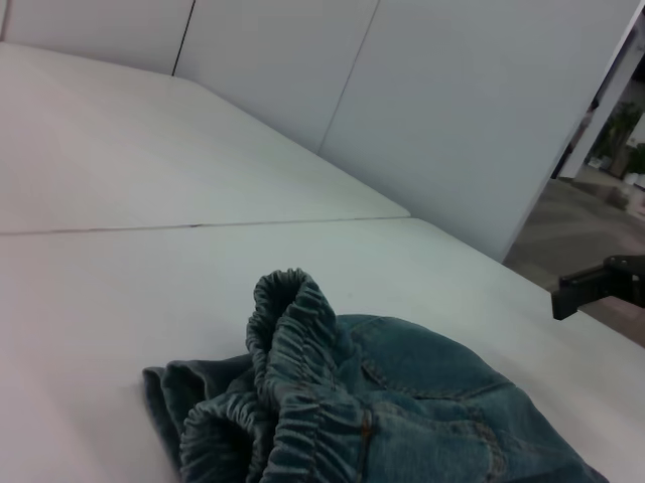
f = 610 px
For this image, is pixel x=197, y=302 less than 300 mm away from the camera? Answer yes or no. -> no
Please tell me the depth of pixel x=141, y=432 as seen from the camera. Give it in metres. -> Estimated at 0.329 m.
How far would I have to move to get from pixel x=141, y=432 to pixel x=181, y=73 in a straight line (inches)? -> My estimate is 43.5 in.
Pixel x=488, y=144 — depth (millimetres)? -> Approximately 962 mm.
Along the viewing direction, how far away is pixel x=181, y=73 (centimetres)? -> The depth is 131.3 cm.
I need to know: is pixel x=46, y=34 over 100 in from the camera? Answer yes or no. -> no
